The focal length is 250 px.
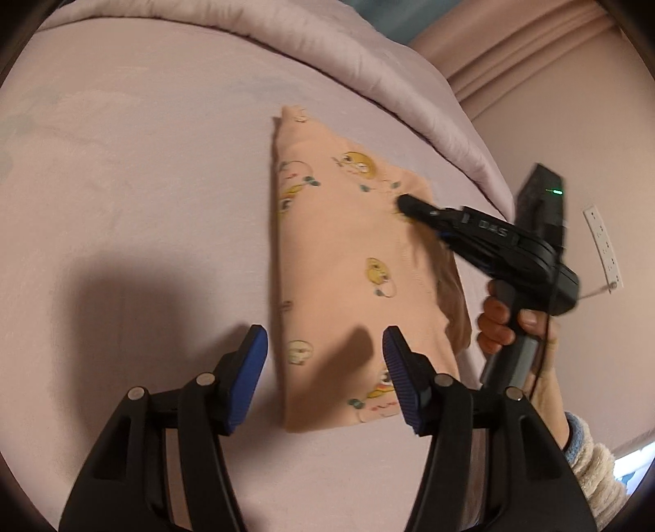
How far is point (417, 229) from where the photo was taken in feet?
0.674

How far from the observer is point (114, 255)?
0.269 feet

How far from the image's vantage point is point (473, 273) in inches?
12.13

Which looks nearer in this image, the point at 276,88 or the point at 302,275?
the point at 302,275

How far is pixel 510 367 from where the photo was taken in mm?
134

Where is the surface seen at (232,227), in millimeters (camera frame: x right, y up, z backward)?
(-52, 22, -126)

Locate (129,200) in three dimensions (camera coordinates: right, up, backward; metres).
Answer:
(-0.101, 0.034, -0.093)

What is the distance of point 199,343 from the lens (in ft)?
0.313

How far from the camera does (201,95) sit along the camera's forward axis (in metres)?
0.143

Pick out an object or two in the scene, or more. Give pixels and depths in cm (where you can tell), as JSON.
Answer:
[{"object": "small peach garment", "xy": [344, 262]}, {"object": "rolled pink duvet", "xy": [328, 53], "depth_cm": 23.8}, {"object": "socket strip", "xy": [604, 246]}, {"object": "pink bed sheet", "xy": [135, 205], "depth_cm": 9.5}]

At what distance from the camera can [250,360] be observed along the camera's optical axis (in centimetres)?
8.6

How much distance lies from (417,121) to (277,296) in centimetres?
37.9

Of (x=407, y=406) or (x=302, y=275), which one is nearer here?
(x=407, y=406)

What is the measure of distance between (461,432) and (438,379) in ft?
0.080

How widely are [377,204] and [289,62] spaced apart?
0.234 meters

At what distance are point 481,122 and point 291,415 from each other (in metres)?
1.506

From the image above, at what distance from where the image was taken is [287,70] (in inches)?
8.90

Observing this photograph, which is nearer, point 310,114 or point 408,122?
point 310,114
